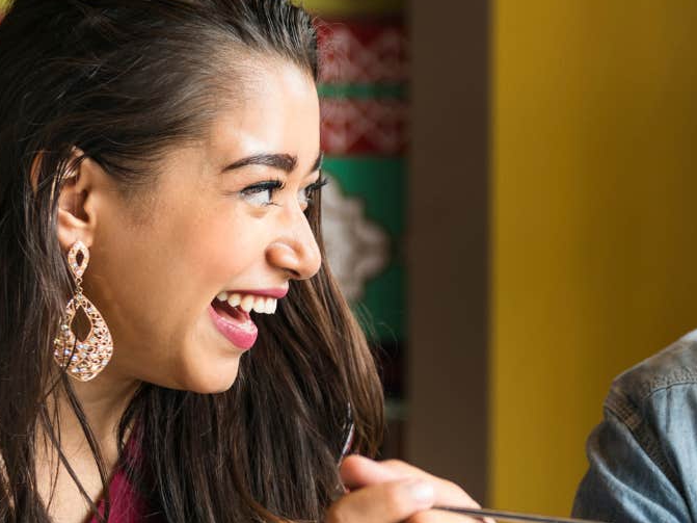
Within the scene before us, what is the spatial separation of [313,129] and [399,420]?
5.02 ft

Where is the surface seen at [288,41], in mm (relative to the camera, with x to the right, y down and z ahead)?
(-49, -184, 1463)

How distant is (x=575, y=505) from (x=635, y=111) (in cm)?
148

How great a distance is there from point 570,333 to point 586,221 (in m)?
0.19

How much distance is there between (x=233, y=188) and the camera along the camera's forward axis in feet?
4.51

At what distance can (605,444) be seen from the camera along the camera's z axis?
55.5 inches

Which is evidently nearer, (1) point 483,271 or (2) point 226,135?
(2) point 226,135

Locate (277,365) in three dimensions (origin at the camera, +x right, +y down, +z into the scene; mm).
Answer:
(-61, 91, 1513)

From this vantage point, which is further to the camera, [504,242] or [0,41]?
[504,242]

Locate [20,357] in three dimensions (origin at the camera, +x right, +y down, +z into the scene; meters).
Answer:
(-0.25, 0.08, 1.38)

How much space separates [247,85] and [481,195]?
1.45 meters

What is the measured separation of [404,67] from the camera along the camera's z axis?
295 cm

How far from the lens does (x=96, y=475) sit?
1.48 m

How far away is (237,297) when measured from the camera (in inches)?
54.5

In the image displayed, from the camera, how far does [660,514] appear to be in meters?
1.33

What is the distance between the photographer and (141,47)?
1.40 metres

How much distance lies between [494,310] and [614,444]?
1.43m

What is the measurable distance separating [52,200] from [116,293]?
9cm

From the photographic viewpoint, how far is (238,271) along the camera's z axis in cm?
136

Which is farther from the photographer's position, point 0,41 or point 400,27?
point 400,27

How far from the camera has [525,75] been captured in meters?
2.81
